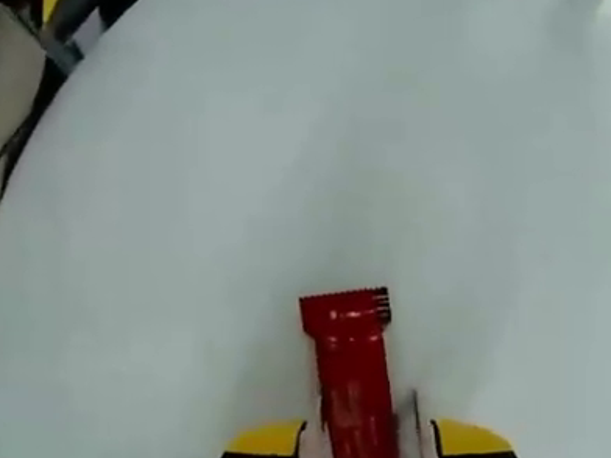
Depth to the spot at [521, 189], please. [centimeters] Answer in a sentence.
The depth of the spot at [521, 189] is 14.4 cm.
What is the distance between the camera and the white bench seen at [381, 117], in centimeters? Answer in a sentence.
In camera coordinates, the white bench seen at [381, 117] has a depth of 16.7 cm.
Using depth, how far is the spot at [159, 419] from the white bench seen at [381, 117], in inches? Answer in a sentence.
The distance from the spot at [159, 419] to the white bench seen at [381, 117] is 7.7 in.
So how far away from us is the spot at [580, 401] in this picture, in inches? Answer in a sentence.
The camera is separated from the spot at [580, 401] by 4.2 in.
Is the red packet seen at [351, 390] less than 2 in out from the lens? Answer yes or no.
No
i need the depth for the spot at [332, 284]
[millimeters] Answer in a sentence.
The distance from the camera to the spot at [332, 284] is 145 mm.
